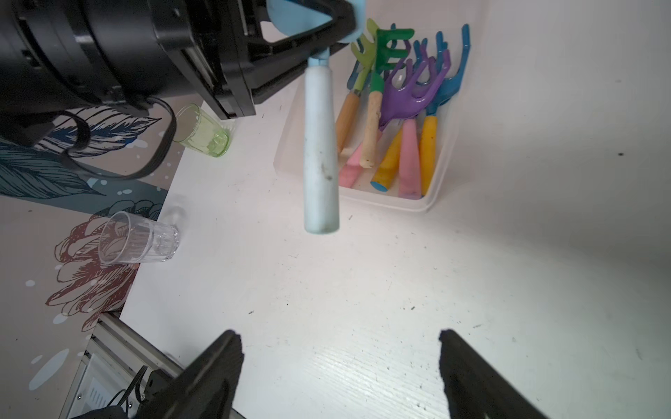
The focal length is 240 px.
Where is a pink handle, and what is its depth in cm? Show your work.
Location: (409, 164)
Edge pixels: (410, 118), (410, 198)
Size in pixels = 198 − 118 = 80 px
Real size ≈ 9.9 cm
Depth = focal length × real size / size in pixels = 240 × 9.9 / 80 = 29.7 cm
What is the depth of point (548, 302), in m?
0.236
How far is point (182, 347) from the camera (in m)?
0.385
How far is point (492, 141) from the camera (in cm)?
29.3
